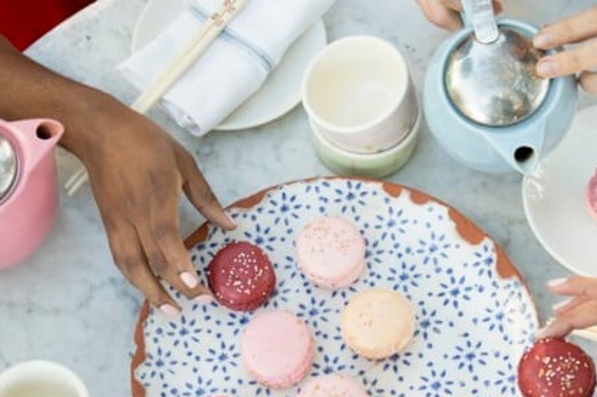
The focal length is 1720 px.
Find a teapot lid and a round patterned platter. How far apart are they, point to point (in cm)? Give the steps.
Teapot lid: pixel (495, 79), depth ≈ 102.9 cm
Round patterned platter: pixel (399, 384), depth ≈ 111.1 cm
Difference in the image plane ≈ 19.5 cm
Depth difference = 111.1 − 102.9 = 8.2 cm
Straight-line distance = √(difference in the image plane² + depth difference²) = √(19.5² + 8.2²) = 21.2 cm
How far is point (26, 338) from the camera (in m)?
1.15
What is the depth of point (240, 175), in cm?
117.9
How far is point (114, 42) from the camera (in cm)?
121.2
